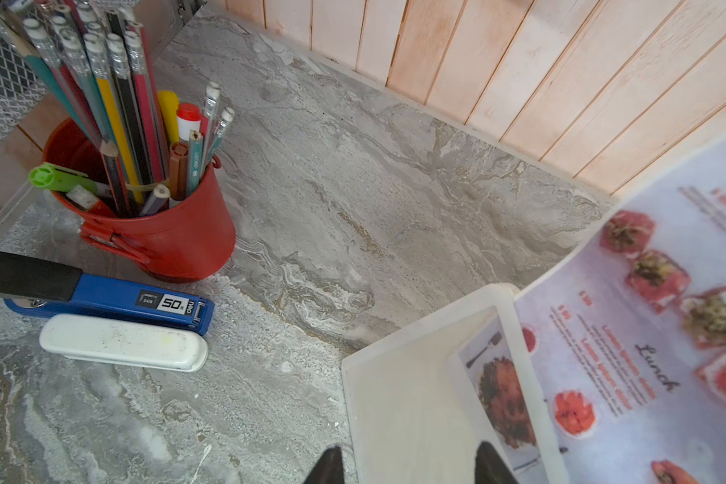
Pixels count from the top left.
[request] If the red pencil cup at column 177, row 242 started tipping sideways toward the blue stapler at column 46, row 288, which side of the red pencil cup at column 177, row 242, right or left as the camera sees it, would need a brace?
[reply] left
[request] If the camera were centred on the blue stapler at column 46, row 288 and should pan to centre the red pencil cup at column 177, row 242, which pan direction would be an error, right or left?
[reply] left
